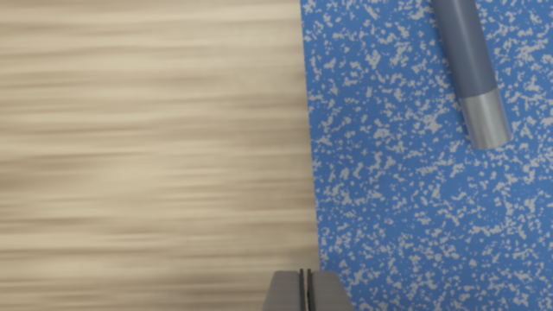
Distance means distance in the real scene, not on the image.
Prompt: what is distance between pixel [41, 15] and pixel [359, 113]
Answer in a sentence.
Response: They're about 9.7 cm apart.

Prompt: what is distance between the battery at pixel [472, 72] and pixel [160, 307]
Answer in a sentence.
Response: They're about 12.0 cm apart.

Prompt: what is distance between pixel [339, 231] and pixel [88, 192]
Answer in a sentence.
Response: They're about 8.0 cm apart.

